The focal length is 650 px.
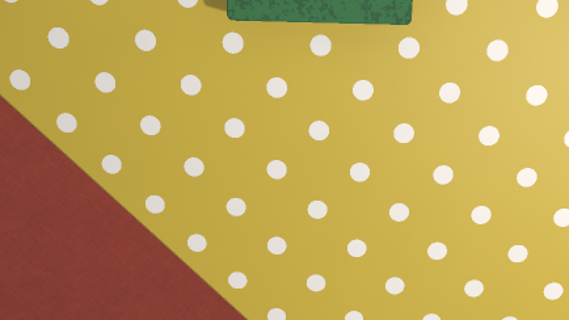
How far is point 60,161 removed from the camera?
144.0 cm

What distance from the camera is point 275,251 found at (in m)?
0.483

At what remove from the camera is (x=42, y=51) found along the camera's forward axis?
0.454 m

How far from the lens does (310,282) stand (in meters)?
0.488

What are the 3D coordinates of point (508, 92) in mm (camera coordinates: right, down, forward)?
(151, -46, 431)

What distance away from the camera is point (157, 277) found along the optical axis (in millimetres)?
1503

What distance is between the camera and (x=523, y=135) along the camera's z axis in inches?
17.29

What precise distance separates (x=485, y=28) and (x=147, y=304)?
1264mm

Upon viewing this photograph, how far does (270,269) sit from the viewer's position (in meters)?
0.487

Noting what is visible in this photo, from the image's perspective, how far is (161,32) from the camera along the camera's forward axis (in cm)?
44.2

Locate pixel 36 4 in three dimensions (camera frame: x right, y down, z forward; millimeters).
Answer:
(-164, -103, 445)

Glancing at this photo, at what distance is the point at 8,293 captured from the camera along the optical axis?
1.550 meters

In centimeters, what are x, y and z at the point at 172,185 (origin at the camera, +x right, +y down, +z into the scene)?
(-8.0, 1.8, 47.5)
